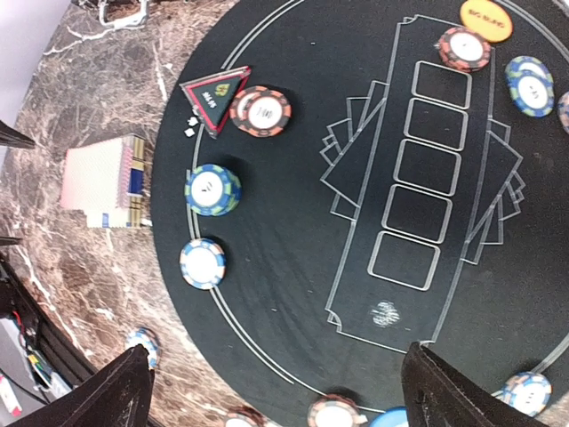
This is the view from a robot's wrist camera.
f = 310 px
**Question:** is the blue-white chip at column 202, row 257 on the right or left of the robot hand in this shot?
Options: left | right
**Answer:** left

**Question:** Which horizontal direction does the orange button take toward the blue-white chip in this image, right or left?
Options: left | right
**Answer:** left

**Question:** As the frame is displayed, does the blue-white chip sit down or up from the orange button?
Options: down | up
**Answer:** down

